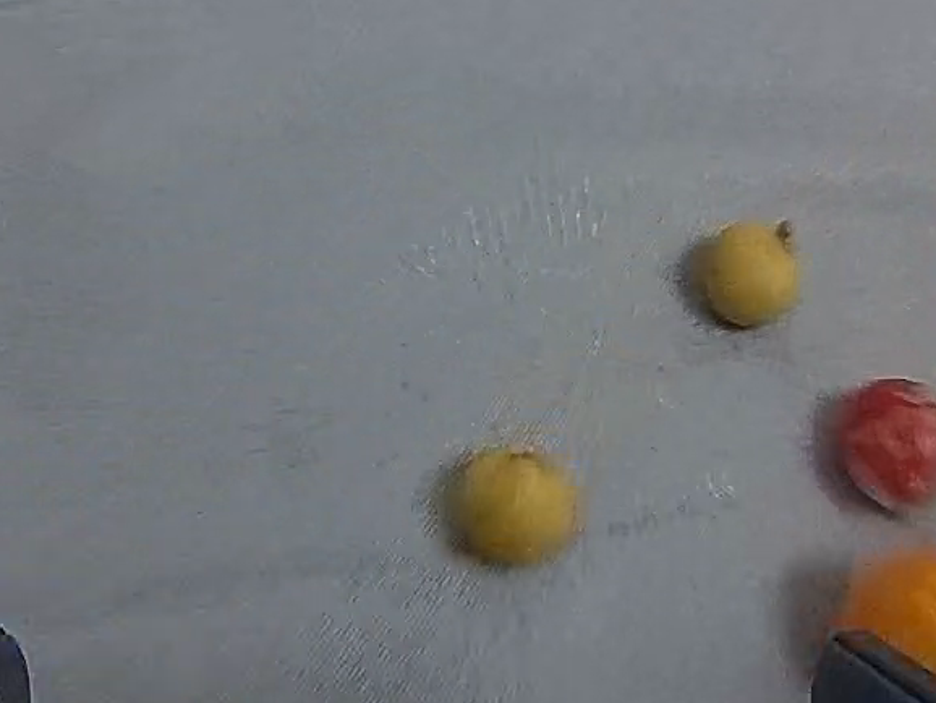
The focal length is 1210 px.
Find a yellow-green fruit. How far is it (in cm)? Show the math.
Position in the image: (512, 499)
Opposite edges: (452, 507), (578, 507)
Size in the image = 578 - 452 = 126 px
Actual size ≈ 2.8 cm
Distance = focal length * actual size / size in the image = 1210 * 2.8 / 126 = 26.9 cm
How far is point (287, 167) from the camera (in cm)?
32.3
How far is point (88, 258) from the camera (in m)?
0.301
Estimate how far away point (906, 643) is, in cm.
23.2
